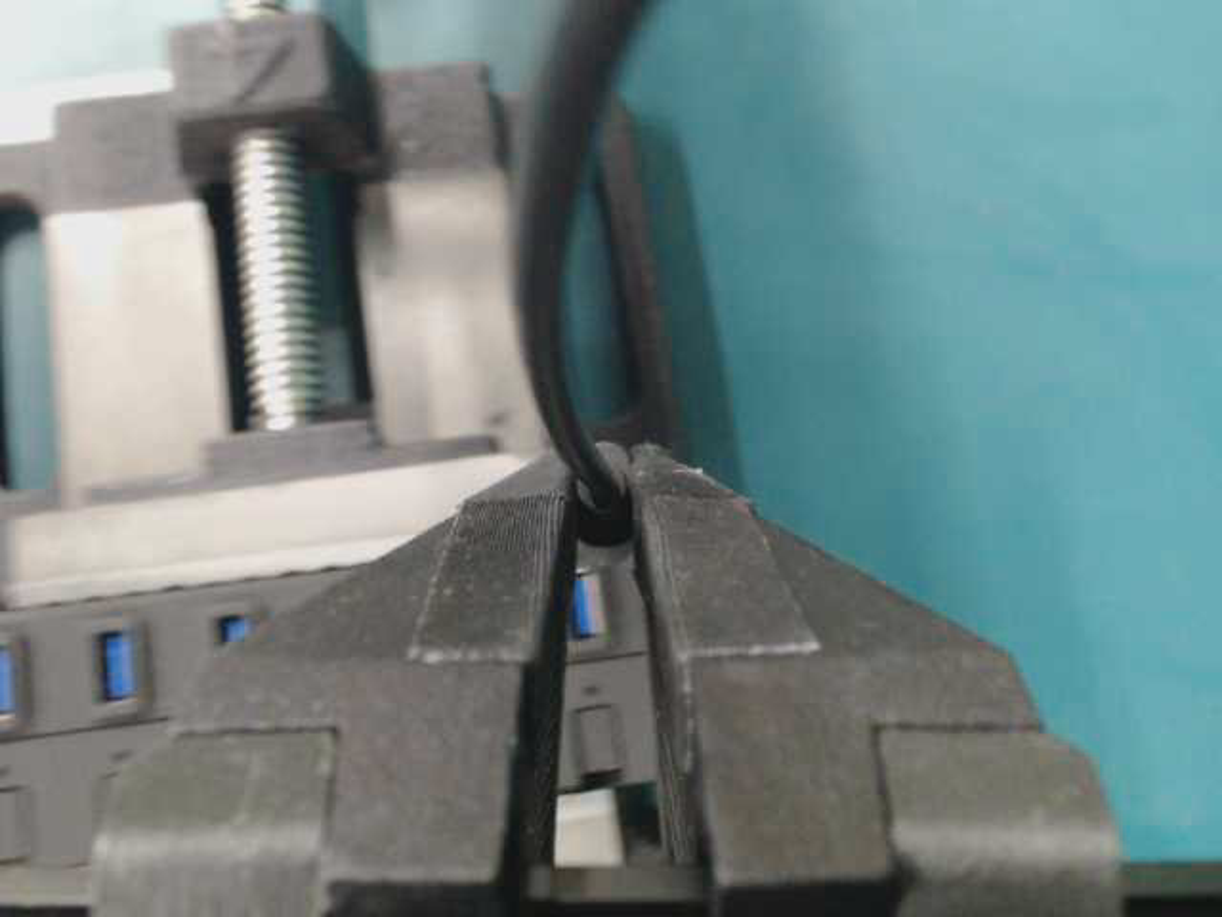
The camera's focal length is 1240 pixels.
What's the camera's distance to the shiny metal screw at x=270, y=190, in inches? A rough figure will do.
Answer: Approx. 10 in.
